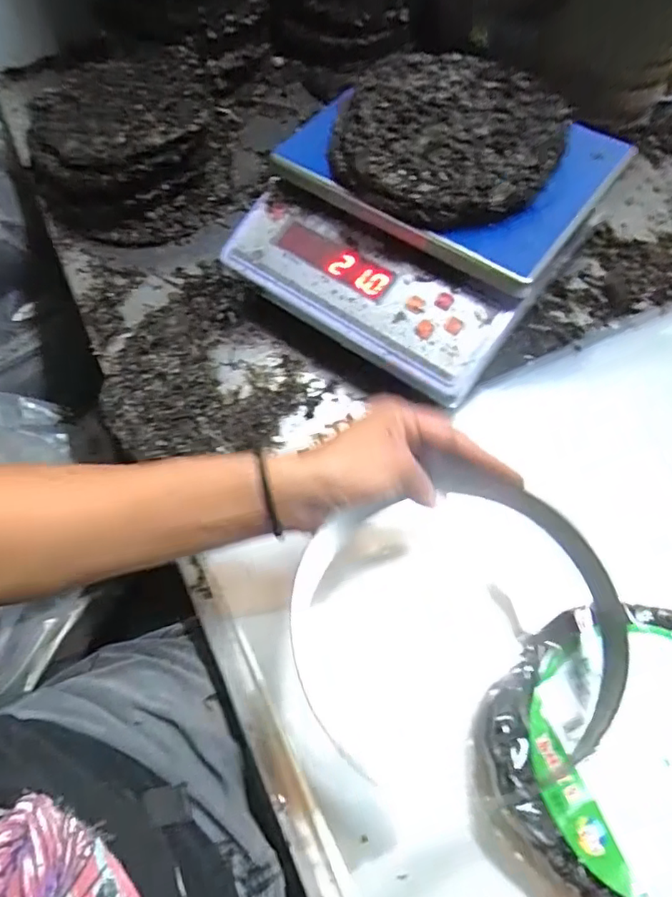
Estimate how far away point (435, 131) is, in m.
0.50
